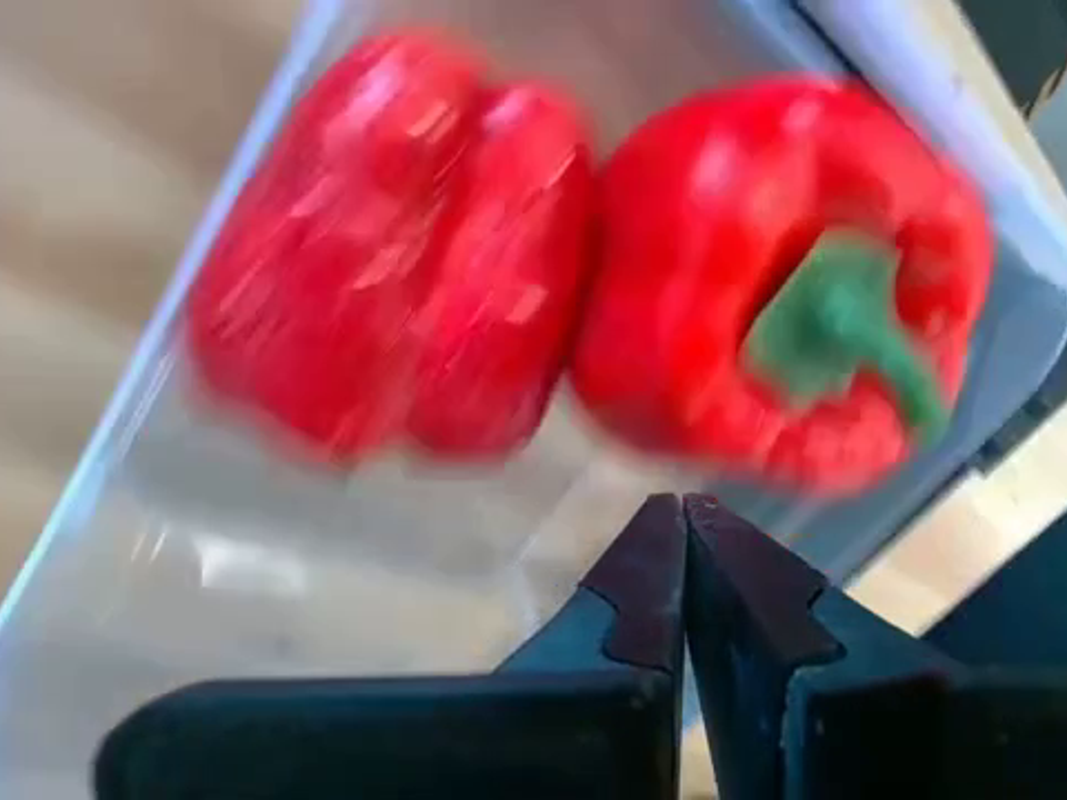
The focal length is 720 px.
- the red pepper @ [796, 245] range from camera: 11.2 centimetres
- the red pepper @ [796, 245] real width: 6.7 centimetres
